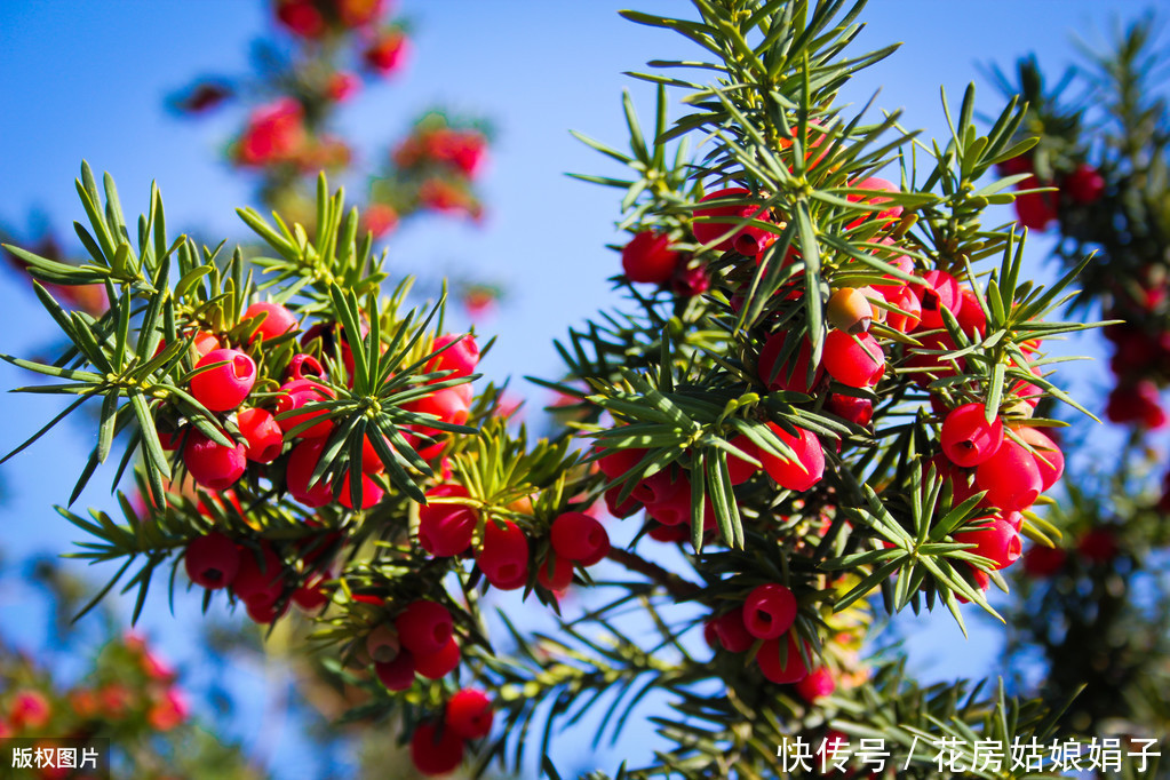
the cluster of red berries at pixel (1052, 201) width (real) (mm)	23
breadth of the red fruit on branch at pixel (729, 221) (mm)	10
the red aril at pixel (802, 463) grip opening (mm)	9
